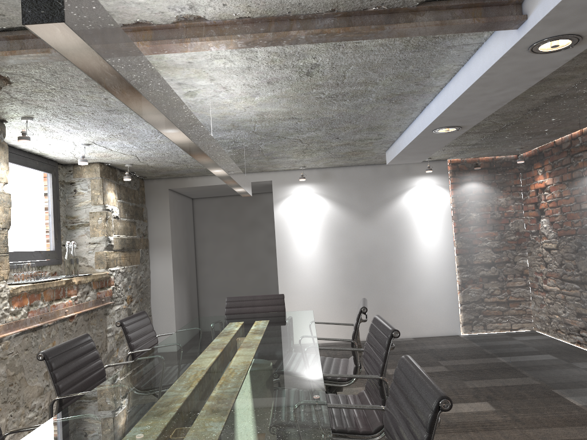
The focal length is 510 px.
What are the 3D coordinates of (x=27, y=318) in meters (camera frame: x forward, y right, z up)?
(3.40, -1.78, -0.66)

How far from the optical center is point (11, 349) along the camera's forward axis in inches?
128

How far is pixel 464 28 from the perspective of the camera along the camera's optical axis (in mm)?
2065

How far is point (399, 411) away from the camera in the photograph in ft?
4.99

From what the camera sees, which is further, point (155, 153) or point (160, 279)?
point (160, 279)

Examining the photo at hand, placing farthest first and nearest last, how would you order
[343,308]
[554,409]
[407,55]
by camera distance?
[343,308], [554,409], [407,55]

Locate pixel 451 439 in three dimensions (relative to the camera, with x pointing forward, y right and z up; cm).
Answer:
(305, 95, -132)

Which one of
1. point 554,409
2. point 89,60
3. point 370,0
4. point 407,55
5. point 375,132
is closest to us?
point 89,60

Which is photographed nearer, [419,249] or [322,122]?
[322,122]

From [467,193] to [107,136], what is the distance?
148 inches

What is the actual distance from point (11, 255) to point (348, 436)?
3.09 meters

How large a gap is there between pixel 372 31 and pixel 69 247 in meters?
3.30

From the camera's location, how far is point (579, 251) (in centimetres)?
340

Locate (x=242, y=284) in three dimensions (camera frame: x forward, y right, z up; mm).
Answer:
(7609, -759, -965)

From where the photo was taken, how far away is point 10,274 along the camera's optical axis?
13.0ft

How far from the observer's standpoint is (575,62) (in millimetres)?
2867

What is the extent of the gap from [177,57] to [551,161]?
9.08 ft

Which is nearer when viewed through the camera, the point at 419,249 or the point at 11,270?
the point at 11,270

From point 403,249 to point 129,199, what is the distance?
329cm

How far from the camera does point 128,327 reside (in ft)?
10.2

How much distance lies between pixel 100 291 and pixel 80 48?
4096 mm

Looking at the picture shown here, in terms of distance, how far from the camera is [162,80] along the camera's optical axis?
1.48 m

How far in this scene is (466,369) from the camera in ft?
15.1
